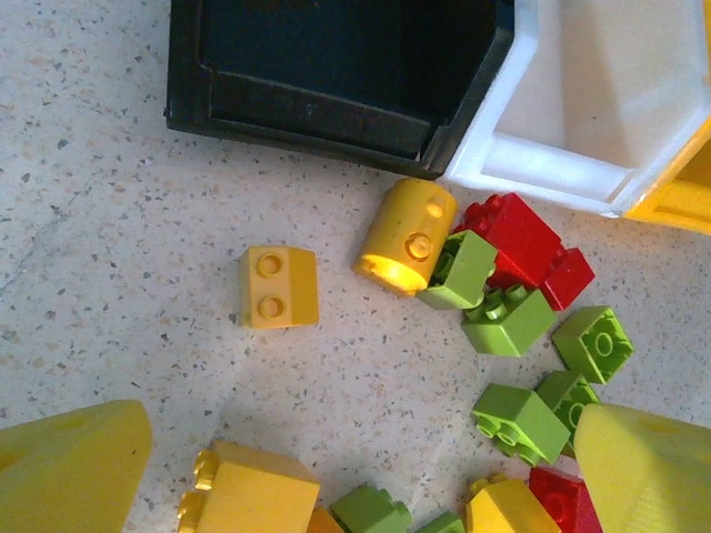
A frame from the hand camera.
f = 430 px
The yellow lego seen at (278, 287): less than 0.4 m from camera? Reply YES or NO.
YES

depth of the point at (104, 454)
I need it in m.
about 0.080 m

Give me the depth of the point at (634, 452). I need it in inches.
about 2.9 in

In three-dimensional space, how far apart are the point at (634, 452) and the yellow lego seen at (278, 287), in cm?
about 12.4 cm

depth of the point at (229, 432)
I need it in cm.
about 18.0 cm

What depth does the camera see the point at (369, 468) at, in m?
about 0.200 m

